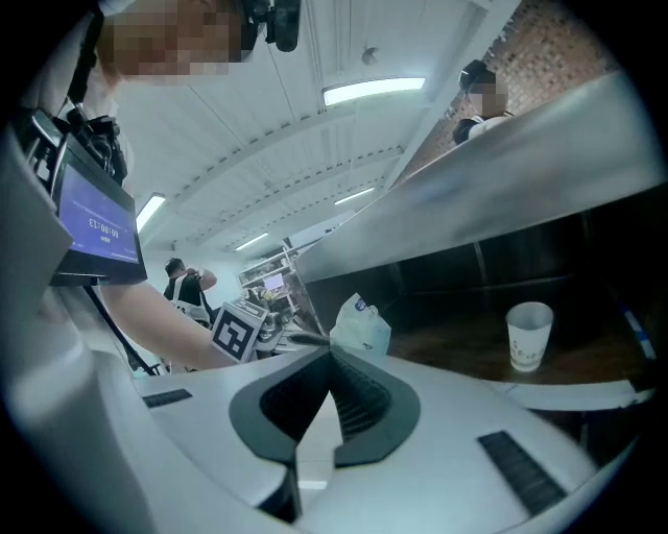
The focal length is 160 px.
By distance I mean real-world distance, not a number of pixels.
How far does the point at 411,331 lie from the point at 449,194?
39.0cm

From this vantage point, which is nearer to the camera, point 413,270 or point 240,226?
point 413,270

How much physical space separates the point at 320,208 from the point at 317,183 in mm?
1098

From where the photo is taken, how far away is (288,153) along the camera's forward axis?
2041mm

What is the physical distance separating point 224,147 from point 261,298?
2.916m

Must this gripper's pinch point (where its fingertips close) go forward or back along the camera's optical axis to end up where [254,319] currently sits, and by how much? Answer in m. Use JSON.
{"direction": "forward", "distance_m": 0.084}

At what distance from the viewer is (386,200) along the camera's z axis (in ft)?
0.538

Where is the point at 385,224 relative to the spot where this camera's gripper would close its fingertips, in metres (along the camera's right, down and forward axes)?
(0.068, -0.103, 0.070)

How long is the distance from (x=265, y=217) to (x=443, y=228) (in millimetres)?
4142

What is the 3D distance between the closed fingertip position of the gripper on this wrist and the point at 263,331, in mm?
145

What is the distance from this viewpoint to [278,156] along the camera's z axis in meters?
2.011

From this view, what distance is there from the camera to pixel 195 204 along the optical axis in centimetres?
207.5

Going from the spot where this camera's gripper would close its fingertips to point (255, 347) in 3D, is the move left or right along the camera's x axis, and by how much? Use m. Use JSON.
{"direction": "left", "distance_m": 0.093}

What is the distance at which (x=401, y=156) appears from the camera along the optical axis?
2745mm

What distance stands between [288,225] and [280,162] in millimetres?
2102

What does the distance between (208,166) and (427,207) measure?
2.604 metres

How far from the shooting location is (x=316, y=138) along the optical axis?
6.279 feet

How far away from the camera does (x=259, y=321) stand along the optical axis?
0.631ft

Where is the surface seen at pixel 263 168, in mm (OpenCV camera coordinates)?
(-1106, -1566, 2130)

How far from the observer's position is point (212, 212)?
253.9 centimetres

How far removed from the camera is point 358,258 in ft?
0.765

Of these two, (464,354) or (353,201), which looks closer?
(464,354)

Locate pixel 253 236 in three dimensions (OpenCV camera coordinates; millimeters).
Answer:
(-2220, -865, 4032)

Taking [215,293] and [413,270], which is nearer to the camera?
[413,270]

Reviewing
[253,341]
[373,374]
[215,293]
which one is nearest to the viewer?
[373,374]

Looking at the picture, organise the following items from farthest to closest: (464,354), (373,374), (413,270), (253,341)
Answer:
1. (413,270)
2. (464,354)
3. (253,341)
4. (373,374)

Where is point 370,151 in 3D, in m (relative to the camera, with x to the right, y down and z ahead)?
(0.713, -2.279, 2.653)
